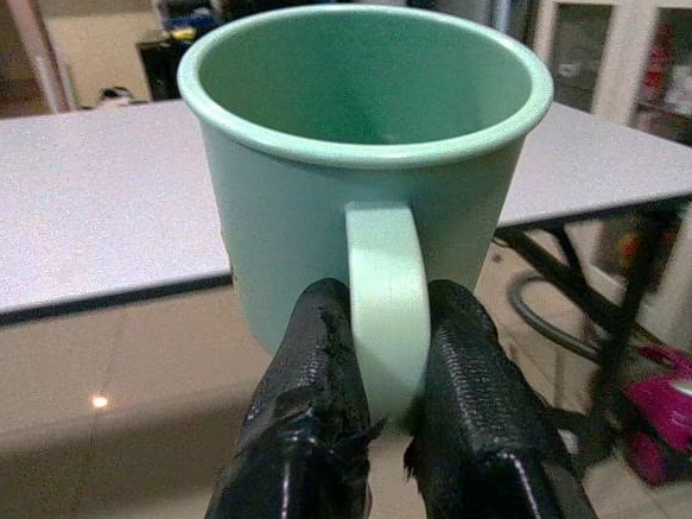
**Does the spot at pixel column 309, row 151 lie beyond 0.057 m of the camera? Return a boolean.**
true

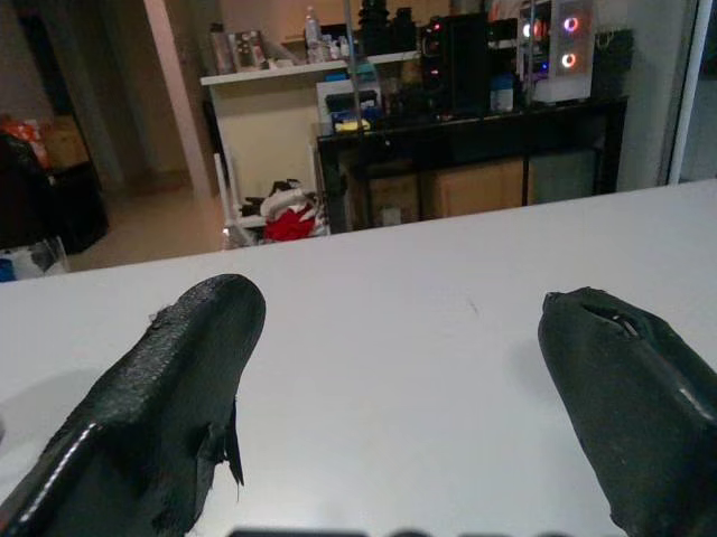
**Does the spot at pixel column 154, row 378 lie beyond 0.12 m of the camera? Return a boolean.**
false

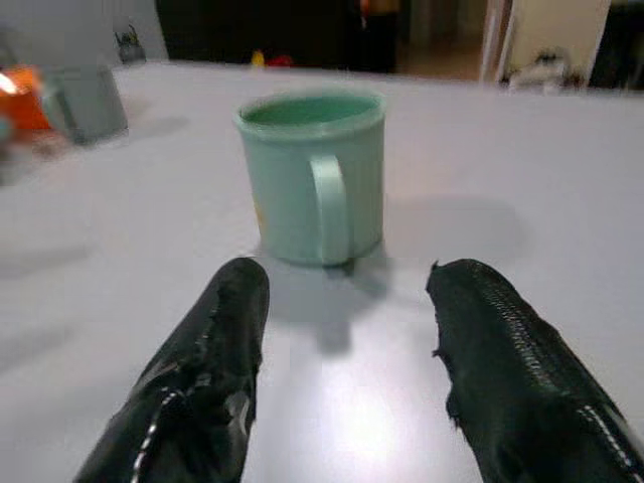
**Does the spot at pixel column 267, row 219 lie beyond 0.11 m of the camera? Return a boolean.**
true

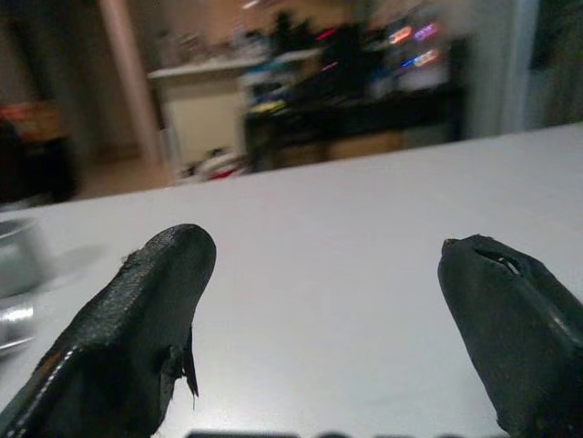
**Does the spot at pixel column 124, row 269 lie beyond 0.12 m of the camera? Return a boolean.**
false

